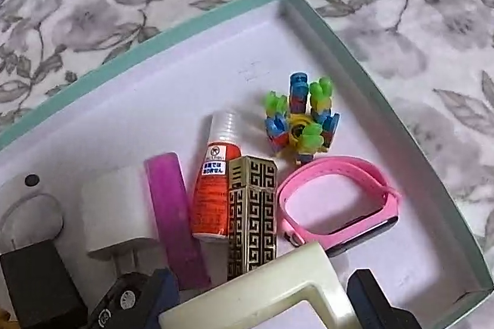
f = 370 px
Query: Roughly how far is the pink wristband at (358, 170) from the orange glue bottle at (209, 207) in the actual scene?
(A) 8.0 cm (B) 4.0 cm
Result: A
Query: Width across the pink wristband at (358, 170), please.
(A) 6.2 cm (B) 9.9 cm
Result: A
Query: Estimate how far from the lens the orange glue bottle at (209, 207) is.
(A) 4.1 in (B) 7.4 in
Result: B
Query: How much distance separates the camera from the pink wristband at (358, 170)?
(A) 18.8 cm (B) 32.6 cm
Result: A
